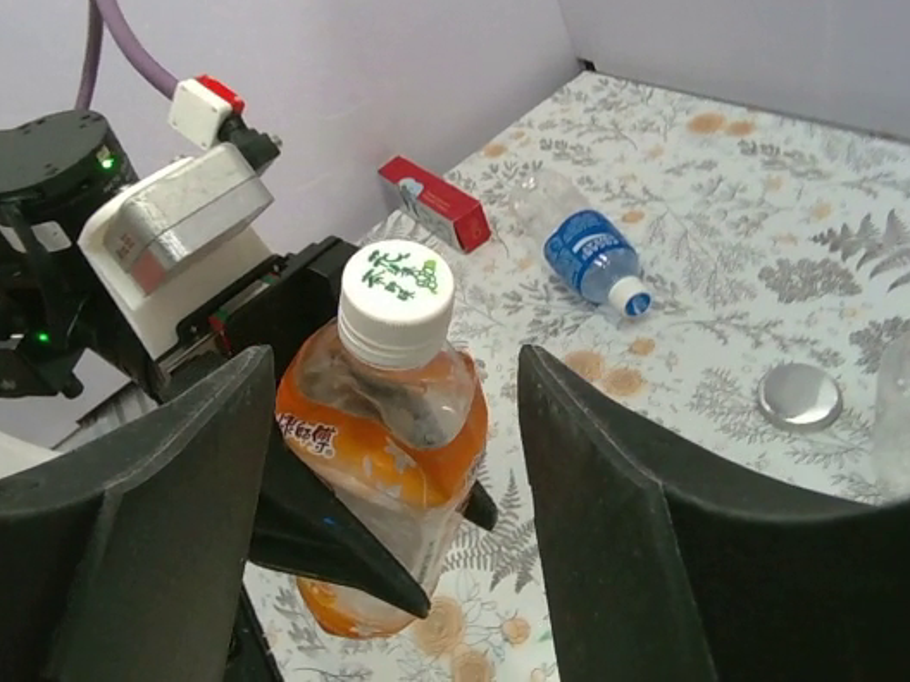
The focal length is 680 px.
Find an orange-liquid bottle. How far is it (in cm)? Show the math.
Position in the image: (383, 410)
Endpoints: (289, 365), (484, 443)
Span in the image = √((484 − 289)² + (443 − 365)²) = 210 px
True span ≈ 6.5 cm
Depth = focal length × true span / span in the image = 680 × 6.5 / 210 = 21.0 cm
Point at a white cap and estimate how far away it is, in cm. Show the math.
Position in the image: (397, 285)
Endpoints: (389, 367), (403, 241)
Span in the image = √((403 − 389)² + (367 − 241)²) = 127 px
True span ≈ 3.4 cm
Depth = focal length × true span / span in the image = 680 × 3.4 / 127 = 18.2 cm
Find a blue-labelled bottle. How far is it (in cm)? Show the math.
Position in the image: (581, 243)
Endpoints: (555, 273), (609, 221)
Span in the image = √((609 − 555)² + (273 − 221)²) = 75 px
True span ≈ 6.7 cm
Depth = focal length × true span / span in the image = 680 × 6.7 / 75 = 60.7 cm
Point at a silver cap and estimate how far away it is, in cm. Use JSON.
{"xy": [800, 396], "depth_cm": 47.7}
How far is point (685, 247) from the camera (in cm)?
63.6
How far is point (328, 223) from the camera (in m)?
0.884
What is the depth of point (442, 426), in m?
0.196
